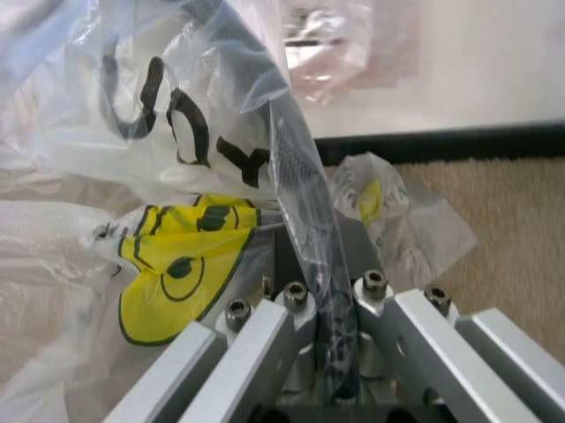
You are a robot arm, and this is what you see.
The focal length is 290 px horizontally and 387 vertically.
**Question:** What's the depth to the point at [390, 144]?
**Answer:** 47.3 cm

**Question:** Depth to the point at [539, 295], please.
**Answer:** 35.2 cm

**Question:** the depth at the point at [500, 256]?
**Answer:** 38.8 cm

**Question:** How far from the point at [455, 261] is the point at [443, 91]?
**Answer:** 17.8 cm

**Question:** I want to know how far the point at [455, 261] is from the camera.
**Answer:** 39.9 cm

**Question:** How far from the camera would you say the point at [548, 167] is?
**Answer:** 41.8 cm

